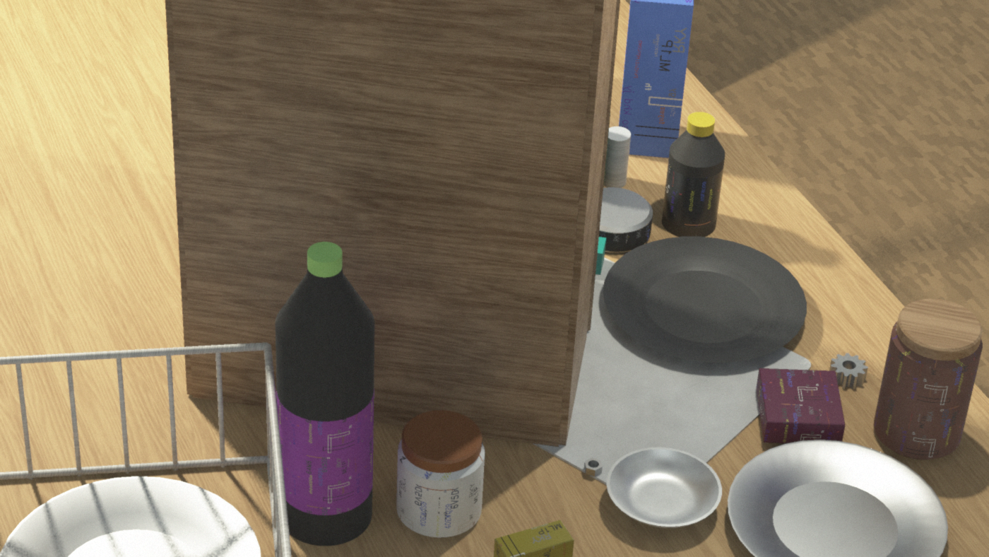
Operator: I want the depth gap: how far behind the bottle near (326, 403) is the gear near (849, 370)?
Robot: About 0.32 meters
Operator: Is the box near (799, 406) less than 3 meters away from where the picture was taken? (Y/N)
Robot: Y
Operator: Find the distance between the point at (980, 384) and the camera.
Robot: About 3.56 meters
Operator: Is the plate near (834, 504) less than 1 meter from the camera? (Y/N)
Robot: N
Operator: Please report the distance between the lens and the point at (886, 270).
Robot: About 3.80 meters
Operator: distance from camera to the point at (599, 491)?
Robot: About 2.12 meters
Operator: How far away does the point at (674, 227) sit from the point where this was shot?
Robot: About 2.45 meters
